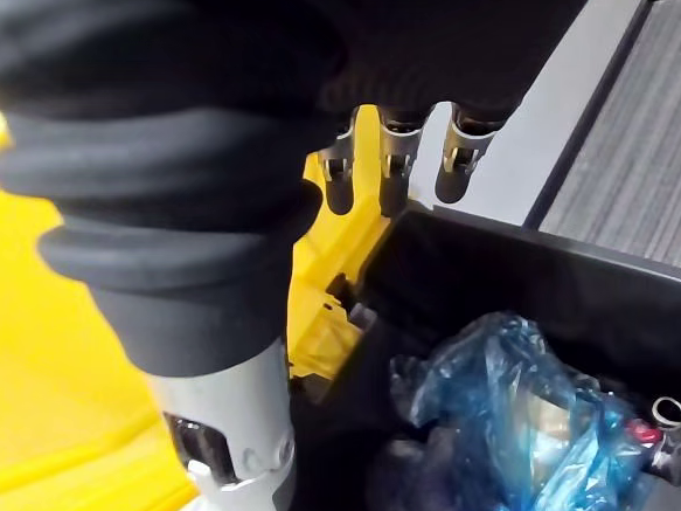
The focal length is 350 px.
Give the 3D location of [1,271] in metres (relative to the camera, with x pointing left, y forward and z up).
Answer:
(0.148, 0.153, -0.007)

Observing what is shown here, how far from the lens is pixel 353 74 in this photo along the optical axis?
6.3 cm

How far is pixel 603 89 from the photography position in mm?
803

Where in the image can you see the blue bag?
(529,413)

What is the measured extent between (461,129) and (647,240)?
672 mm

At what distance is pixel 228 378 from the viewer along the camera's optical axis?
0.064m

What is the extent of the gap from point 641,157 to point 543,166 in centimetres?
16.6

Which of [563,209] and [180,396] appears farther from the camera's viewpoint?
[563,209]

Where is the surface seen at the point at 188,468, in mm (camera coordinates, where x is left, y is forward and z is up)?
(32, 71, -44)

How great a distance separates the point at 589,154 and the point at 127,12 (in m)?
0.910

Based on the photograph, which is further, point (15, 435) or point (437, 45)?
point (15, 435)

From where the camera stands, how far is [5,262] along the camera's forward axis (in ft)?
0.504

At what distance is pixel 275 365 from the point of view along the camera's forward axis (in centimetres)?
7.1

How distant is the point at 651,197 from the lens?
630 millimetres

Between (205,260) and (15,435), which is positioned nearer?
(205,260)

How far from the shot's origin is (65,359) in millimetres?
175

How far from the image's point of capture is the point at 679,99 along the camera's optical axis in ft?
2.261
